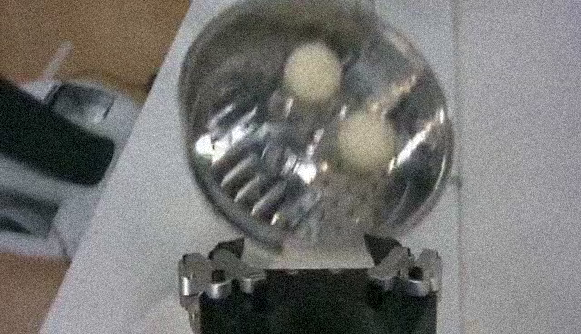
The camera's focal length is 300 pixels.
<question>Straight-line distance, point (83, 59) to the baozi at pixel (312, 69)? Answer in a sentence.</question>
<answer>From point (83, 59) to the baozi at pixel (312, 69) it is 1.365 m.</answer>
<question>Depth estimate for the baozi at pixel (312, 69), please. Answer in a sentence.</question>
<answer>The distance from the camera to the baozi at pixel (312, 69) is 0.353 m.</answer>
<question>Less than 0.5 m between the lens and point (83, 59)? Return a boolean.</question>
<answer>false</answer>
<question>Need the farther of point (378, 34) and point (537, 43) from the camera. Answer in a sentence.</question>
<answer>Measured from the camera, the farther of point (378, 34) and point (537, 43) is point (537, 43).</answer>
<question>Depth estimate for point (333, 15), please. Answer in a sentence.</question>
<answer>The depth at point (333, 15) is 0.370 m.</answer>
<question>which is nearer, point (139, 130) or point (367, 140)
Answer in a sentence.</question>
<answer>Comparing how far point (139, 130) and point (367, 140) are from the camera, the nearer is point (367, 140).</answer>
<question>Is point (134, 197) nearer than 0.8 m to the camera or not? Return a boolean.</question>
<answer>true</answer>
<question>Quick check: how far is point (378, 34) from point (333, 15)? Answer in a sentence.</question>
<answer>distance from point (378, 34) to point (333, 15) is roughly 0.060 m</answer>
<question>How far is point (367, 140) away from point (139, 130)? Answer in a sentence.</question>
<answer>Between point (367, 140) and point (139, 130), the distance is 0.369 m.</answer>
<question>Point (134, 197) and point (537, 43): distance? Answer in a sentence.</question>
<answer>The vector from point (134, 197) to point (537, 43) has a length of 0.858 m.</answer>
